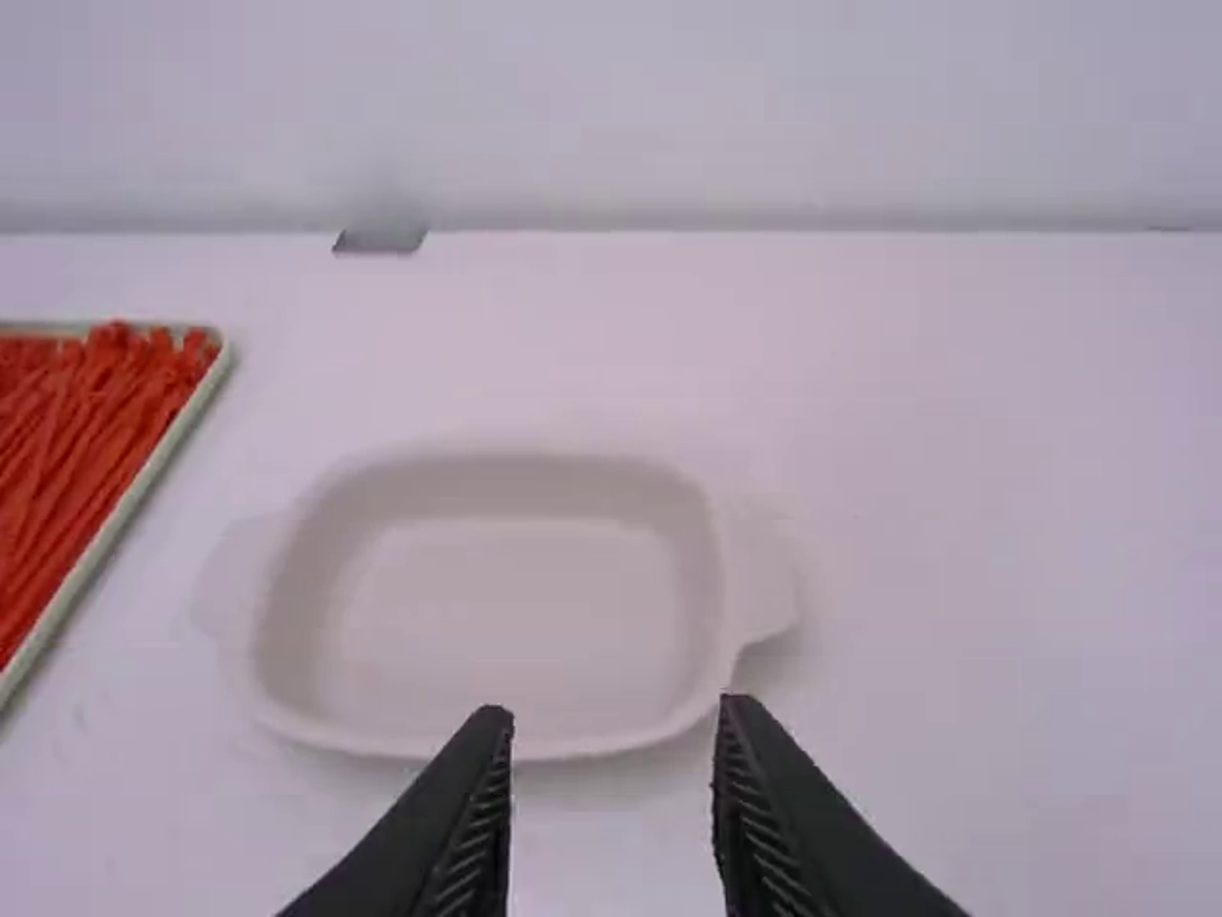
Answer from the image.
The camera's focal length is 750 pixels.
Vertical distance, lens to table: 29 centimetres
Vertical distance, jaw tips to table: 19 centimetres
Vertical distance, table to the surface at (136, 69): 11 centimetres
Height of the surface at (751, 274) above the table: 0 centimetres
